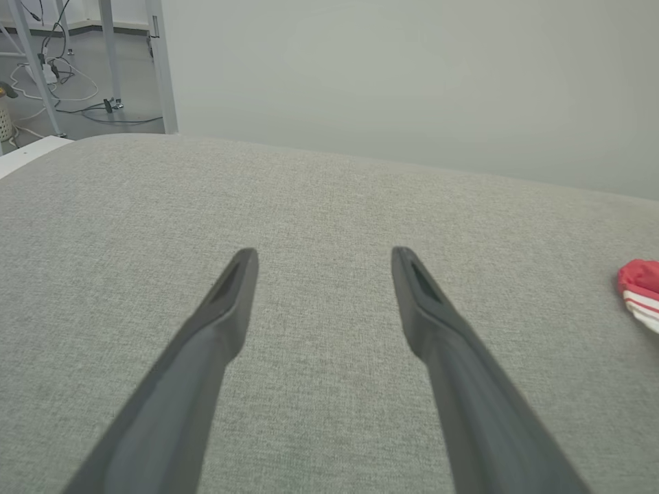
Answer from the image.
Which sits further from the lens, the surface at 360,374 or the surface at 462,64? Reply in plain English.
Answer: Checking the surface at 462,64 against the surface at 360,374, the farther from the camera turns out to be the surface at 462,64.
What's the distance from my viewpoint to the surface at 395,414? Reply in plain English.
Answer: The estimated depth of the surface at 395,414 from the camera is 0.177 meters.
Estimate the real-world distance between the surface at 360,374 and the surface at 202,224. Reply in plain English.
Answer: Measured in 3D, the distance from the surface at 360,374 to the surface at 202,224 is 0.168 meters.
